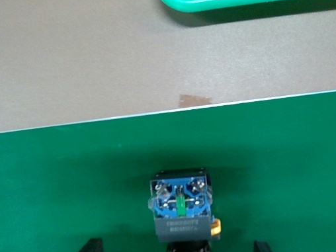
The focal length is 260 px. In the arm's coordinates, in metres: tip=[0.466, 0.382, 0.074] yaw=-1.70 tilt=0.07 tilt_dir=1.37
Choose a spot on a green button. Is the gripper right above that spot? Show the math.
Green button: pixel (181, 222)
Going straight down, the gripper lands at: (180, 246)
Error right in the picture ~ 0.002 m
Error up in the picture ~ 0.022 m
Picture right, in the arm's axes = (cos(yaw), sin(yaw)) = (cos(-1.70), sin(-1.70)) = (-0.129, -0.992)
Picture up, in the arm's axes = (-sin(yaw), cos(yaw)) = (0.992, -0.129)
Move = error right * picture right + error up * picture up = 0.002 * (-0.129, -0.992) + 0.022 * (0.992, -0.129) = (0.022, -0.005) m
Goal = tip + move = (0.466, 0.382) + (0.022, -0.005) = (0.488, 0.377) m
Length of the move = sqrt(0.022**2 + (-0.005)**2) = 0.023 m
Lined up (within 0.02 m)? 0.023 >= 0.02, so no
